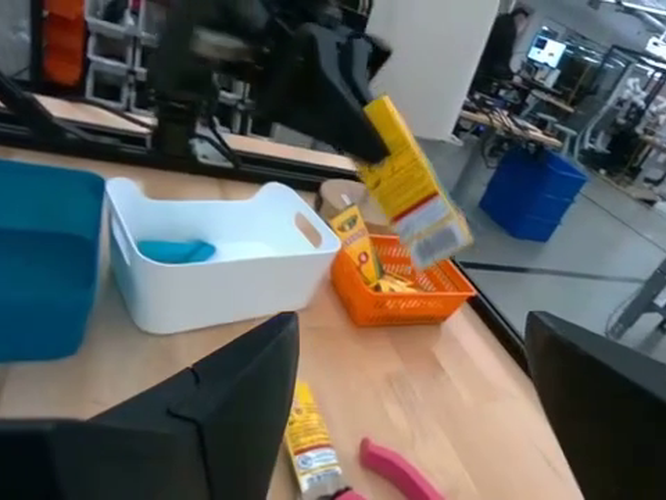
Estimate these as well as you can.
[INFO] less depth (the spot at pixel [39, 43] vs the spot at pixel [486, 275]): the spot at pixel [39, 43]
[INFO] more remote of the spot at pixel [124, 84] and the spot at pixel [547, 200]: the spot at pixel [547, 200]
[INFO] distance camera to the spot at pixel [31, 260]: 0.4 metres
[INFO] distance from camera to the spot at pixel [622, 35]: 4.5 metres
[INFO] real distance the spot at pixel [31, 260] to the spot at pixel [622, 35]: 5.7 metres
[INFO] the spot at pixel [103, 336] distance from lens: 0.4 metres
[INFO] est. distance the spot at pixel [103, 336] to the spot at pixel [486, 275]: 2.5 metres
